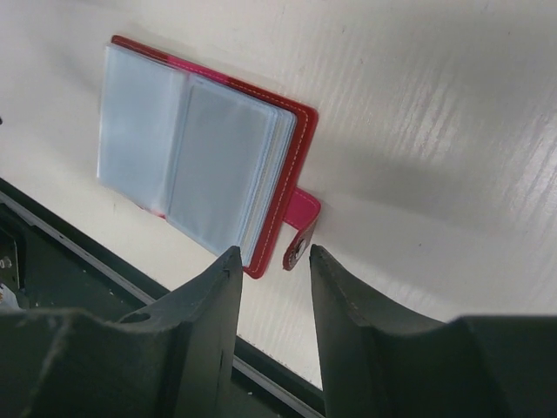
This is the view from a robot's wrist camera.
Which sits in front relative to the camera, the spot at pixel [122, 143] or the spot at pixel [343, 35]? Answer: spot at pixel [343, 35]
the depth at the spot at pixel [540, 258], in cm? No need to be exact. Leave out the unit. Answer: 14
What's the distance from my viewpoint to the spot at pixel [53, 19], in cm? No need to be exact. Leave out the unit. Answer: 25
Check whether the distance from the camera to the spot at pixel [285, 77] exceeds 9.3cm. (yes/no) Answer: yes
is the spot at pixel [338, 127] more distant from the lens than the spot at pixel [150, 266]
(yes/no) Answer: no
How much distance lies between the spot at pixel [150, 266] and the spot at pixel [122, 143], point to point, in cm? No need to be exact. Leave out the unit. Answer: 10
